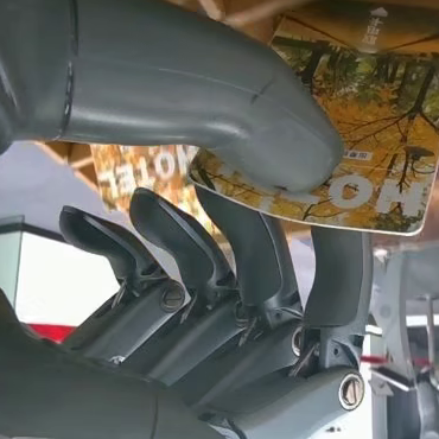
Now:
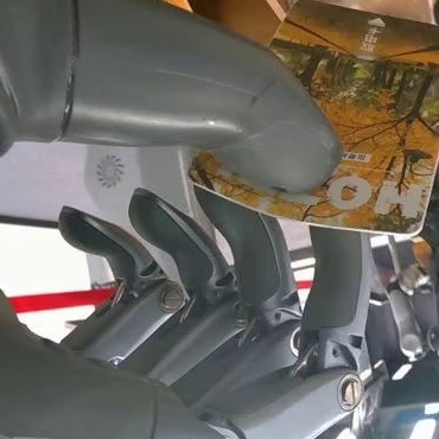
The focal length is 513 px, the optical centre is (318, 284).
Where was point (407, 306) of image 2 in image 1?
[434, 402]
